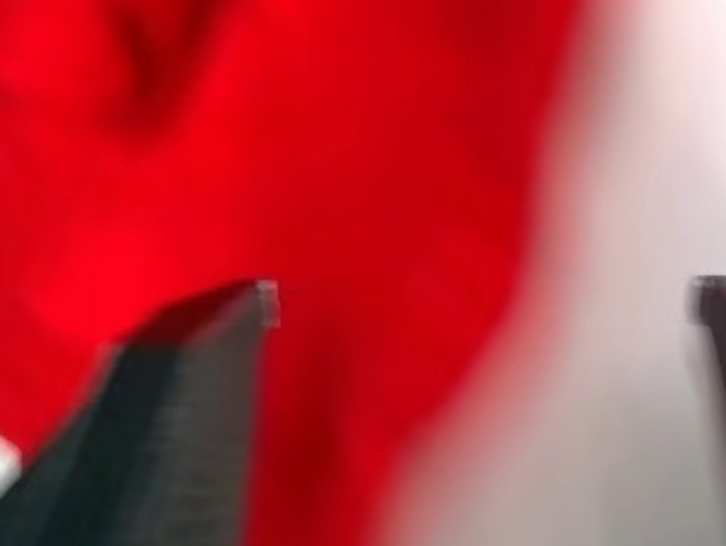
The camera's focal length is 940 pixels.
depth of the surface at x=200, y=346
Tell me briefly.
About 8.0 cm.
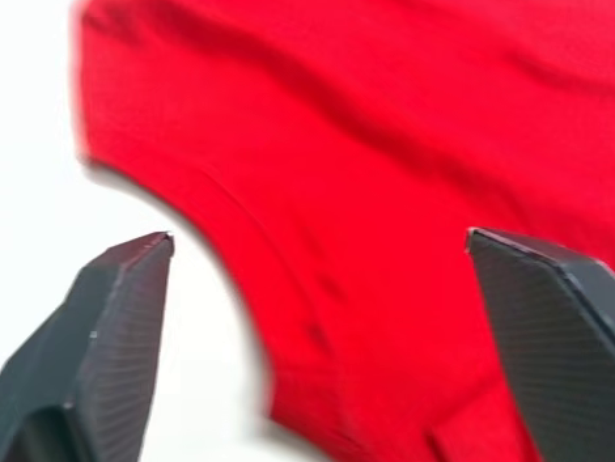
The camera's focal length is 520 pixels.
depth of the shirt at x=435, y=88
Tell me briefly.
About 22.6 cm.
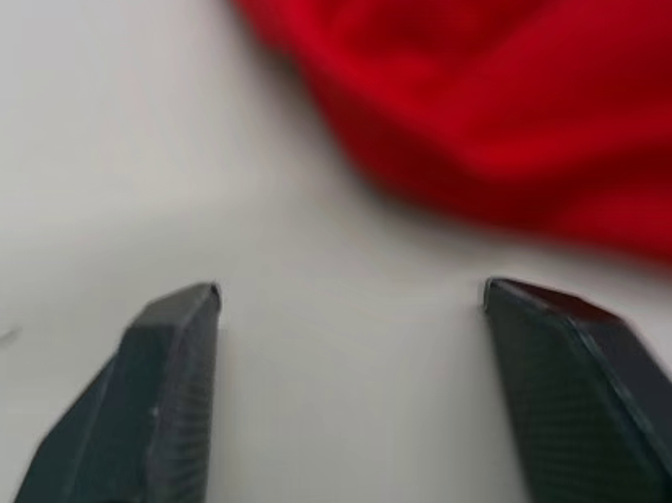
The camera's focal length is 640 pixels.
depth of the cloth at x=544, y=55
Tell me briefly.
About 9.9 cm.
